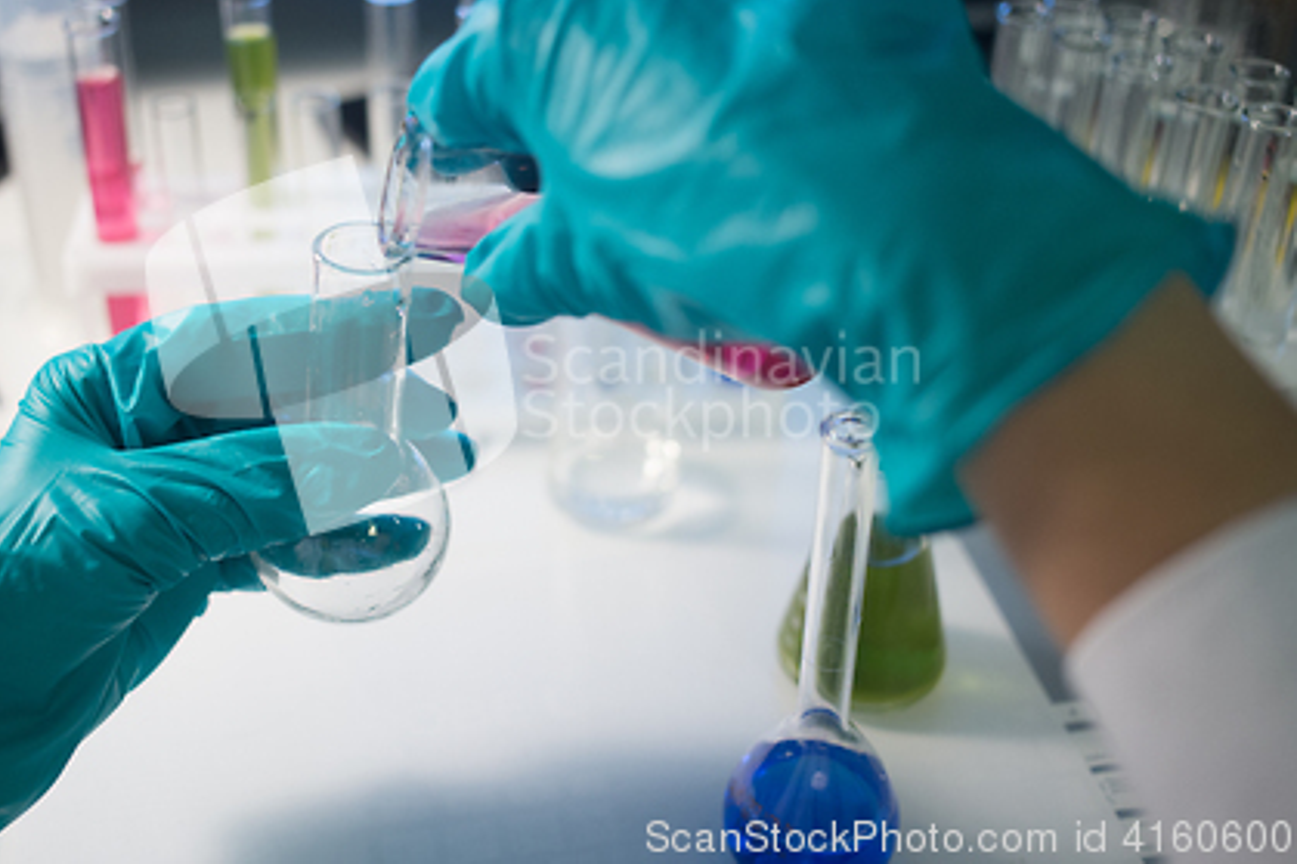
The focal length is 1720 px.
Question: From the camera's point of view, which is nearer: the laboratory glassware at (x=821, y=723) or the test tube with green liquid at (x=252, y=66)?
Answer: the laboratory glassware

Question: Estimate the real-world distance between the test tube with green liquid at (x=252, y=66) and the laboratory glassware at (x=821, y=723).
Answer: 413 mm

